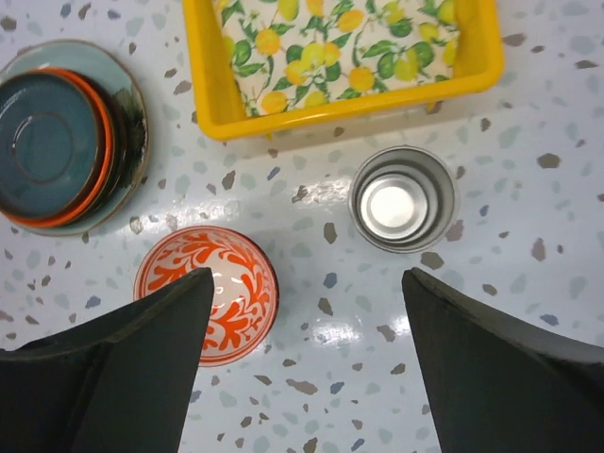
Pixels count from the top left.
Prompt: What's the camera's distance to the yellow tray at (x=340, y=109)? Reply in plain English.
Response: Depth: 294 mm.

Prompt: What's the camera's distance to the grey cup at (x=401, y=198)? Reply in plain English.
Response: Depth: 347 mm.

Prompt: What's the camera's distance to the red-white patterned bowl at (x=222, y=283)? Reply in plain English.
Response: Depth: 341 mm.

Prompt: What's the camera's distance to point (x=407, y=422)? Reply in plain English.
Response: Depth: 348 mm.

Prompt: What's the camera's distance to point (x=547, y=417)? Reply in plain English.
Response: Depth: 62 mm.

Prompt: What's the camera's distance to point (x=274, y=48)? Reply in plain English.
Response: Depth: 334 mm.

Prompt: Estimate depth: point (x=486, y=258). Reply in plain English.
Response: Roughly 337 mm from the viewpoint.

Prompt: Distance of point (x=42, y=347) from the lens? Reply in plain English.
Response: Around 71 mm.

